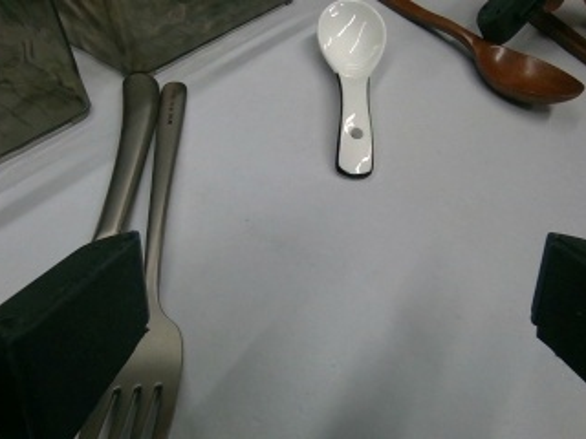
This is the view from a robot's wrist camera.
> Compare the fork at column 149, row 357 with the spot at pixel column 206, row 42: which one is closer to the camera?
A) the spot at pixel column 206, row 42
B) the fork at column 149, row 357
B
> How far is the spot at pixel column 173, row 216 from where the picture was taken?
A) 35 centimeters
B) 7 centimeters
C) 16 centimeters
C
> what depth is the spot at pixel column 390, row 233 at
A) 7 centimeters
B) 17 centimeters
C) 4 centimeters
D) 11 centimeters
B
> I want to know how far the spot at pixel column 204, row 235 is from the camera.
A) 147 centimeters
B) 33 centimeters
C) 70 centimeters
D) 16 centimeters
D
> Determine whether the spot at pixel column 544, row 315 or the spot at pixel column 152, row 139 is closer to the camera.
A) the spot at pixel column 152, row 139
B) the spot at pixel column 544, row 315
B
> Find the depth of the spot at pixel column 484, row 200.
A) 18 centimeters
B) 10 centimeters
A
